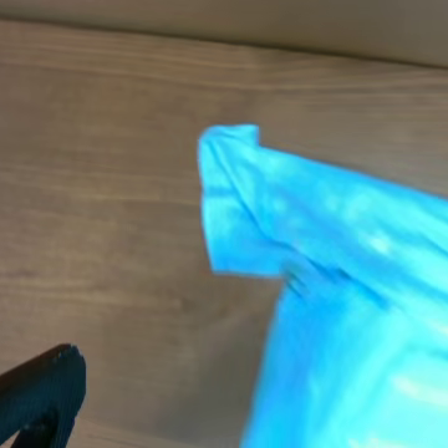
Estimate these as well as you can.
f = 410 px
- Distance of the blue cloth at x=432, y=281 from the gripper fingertips? Reply in plain English.
- Straight-line range from the fingertips to the blue cloth at x=432, y=281: 29.8 cm.
